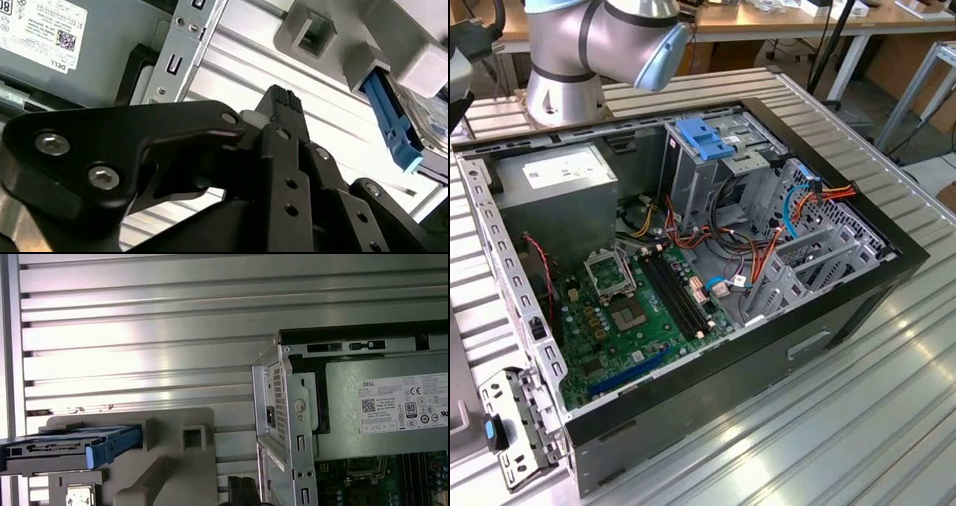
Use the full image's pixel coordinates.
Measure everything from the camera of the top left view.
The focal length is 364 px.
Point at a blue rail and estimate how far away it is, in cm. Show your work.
Pixel: (391, 118)
Endpoints: (380, 127), (406, 115)
Size in the image = sqrt((406 - 380)^2 + (127 - 115)^2) = 29 px
True size ≈ 2.2 cm
Depth = focal length * true size / size in the image = 364 * 2.2 / 29 = 27.6 cm
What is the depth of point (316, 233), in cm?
9.3
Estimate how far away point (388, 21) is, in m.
0.279
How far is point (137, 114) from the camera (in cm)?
9.5
